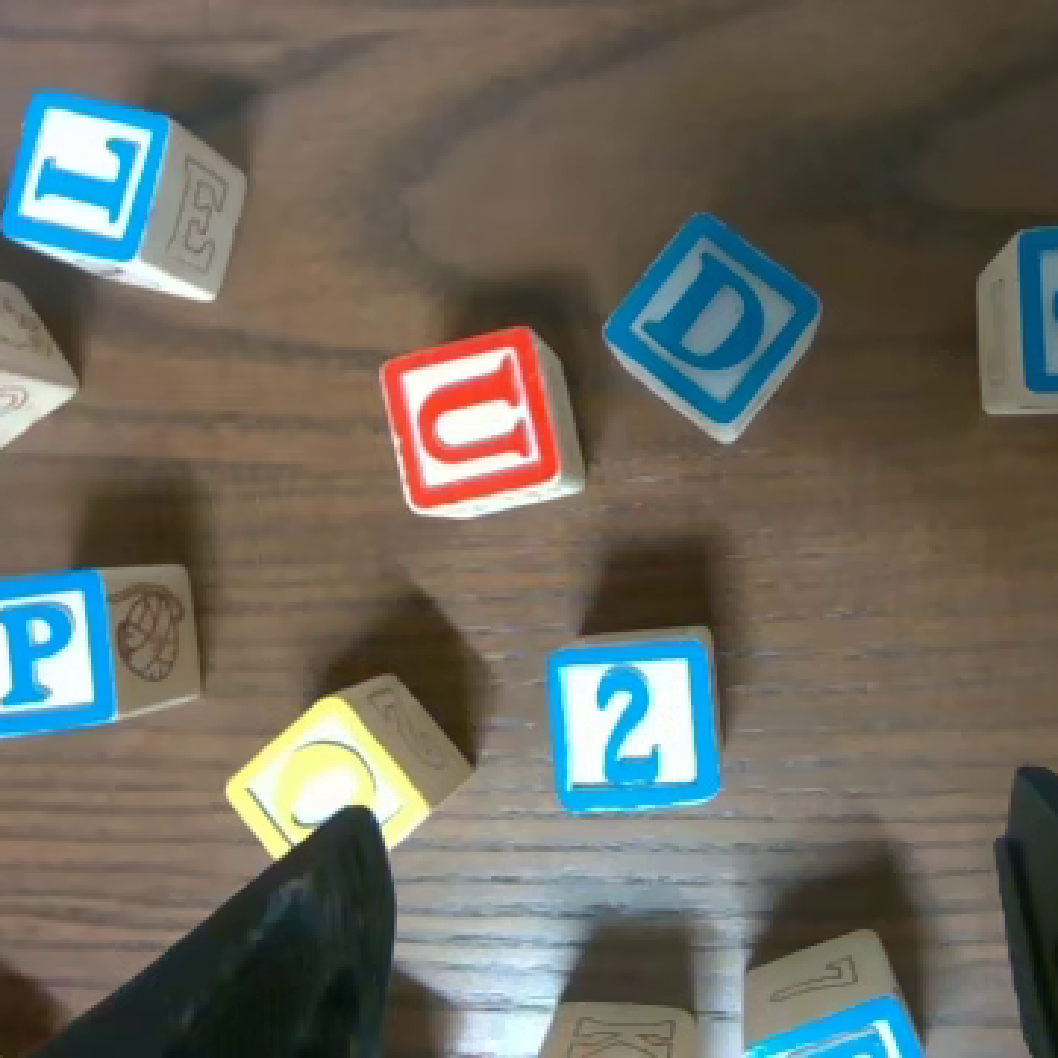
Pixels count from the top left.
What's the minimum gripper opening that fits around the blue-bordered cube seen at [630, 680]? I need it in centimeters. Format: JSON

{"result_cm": 3.0}

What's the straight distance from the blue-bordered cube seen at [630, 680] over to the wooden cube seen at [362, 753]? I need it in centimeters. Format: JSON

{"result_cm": 5.2}

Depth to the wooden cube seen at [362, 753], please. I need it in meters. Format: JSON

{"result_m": 0.177}

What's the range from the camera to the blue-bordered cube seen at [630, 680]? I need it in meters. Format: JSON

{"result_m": 0.174}

